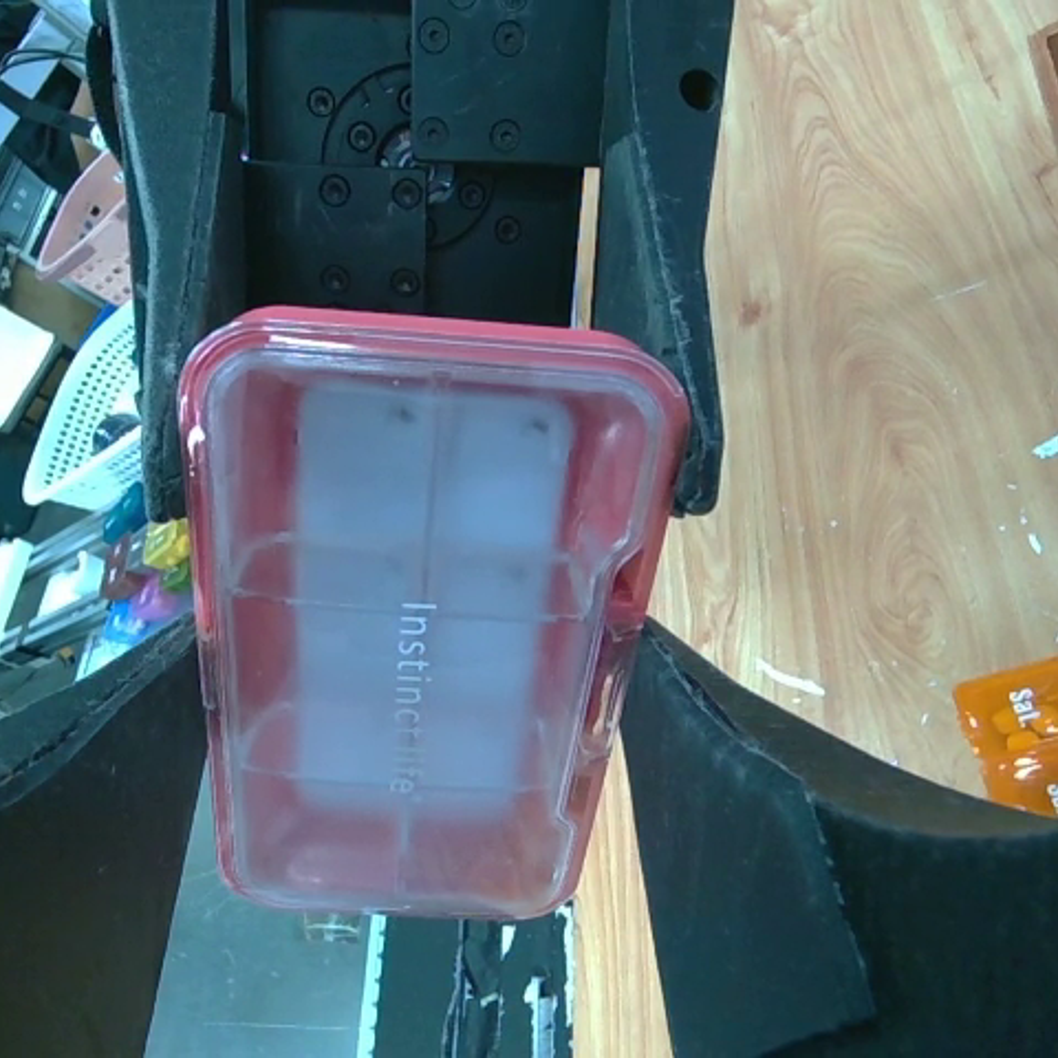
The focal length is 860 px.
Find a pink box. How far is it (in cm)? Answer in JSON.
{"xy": [397, 640], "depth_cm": 12.6}
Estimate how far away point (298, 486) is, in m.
0.114
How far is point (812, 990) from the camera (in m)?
0.070
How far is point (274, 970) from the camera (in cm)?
49.0
